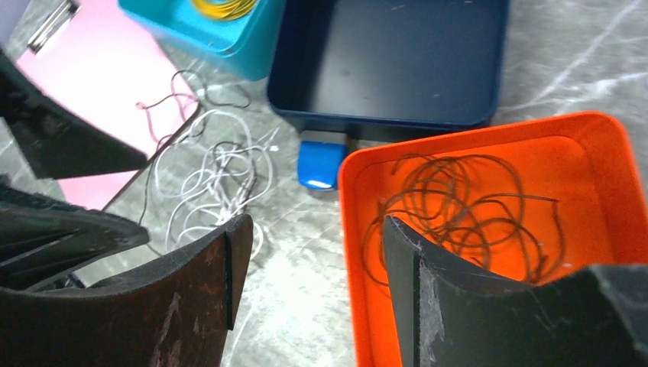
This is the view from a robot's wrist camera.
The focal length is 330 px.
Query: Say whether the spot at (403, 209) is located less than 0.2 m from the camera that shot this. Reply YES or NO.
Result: NO
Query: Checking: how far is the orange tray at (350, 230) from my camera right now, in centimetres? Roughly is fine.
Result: ~26 cm
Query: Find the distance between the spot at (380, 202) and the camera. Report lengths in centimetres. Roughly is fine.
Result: ~29 cm
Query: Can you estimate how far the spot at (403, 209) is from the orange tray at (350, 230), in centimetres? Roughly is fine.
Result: ~5 cm
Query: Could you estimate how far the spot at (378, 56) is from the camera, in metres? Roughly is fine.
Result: ~0.32 m
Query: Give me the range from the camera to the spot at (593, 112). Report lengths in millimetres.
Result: ~204 mm
